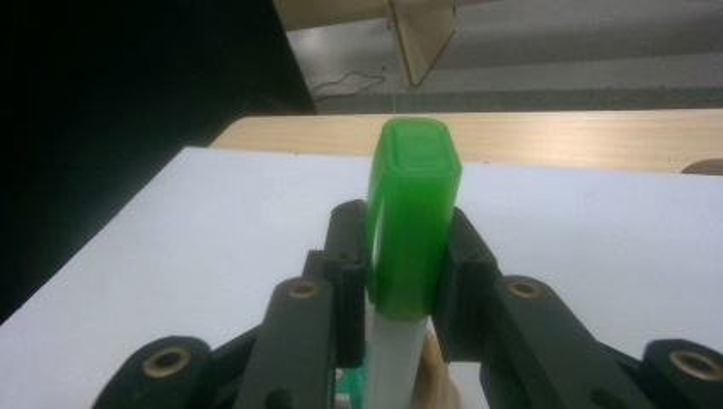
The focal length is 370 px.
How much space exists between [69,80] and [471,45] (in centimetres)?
169.2

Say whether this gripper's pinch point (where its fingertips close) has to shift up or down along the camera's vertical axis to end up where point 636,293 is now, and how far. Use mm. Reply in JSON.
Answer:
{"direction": "down", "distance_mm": 42}

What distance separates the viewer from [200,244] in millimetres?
342

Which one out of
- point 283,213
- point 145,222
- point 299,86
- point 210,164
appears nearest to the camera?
point 283,213

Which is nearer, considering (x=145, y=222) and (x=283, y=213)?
(x=283, y=213)

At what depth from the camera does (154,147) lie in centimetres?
96.4

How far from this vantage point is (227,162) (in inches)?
17.00

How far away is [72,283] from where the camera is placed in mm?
361

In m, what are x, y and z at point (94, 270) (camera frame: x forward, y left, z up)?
(0.365, 0.264, -0.065)

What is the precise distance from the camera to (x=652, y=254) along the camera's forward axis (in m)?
0.209

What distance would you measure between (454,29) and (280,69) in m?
1.216

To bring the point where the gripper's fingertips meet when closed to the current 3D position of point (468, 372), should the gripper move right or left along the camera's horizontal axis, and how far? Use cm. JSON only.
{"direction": "right", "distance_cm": 4.8}

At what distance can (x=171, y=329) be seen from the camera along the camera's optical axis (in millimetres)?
282

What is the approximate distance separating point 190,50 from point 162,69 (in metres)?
0.099

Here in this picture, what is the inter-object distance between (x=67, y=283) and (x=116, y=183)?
634mm

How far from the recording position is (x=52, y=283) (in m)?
0.372

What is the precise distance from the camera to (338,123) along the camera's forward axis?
0.455 metres

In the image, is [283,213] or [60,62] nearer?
[283,213]

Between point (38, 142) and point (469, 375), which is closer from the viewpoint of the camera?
point (469, 375)

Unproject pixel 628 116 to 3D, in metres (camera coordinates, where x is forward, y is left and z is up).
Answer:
(0.315, -0.229, 0.075)

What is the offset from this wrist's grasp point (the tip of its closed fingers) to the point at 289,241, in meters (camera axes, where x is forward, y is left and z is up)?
(0.197, 0.069, -0.024)

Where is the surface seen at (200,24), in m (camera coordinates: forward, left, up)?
(1.023, 0.446, 0.500)

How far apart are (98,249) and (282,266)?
236 mm

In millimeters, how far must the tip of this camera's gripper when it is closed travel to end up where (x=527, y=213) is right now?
177

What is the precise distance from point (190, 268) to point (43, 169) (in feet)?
2.350

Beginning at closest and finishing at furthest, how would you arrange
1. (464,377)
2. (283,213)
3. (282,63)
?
(464,377) → (283,213) → (282,63)

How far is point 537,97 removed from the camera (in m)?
1.417
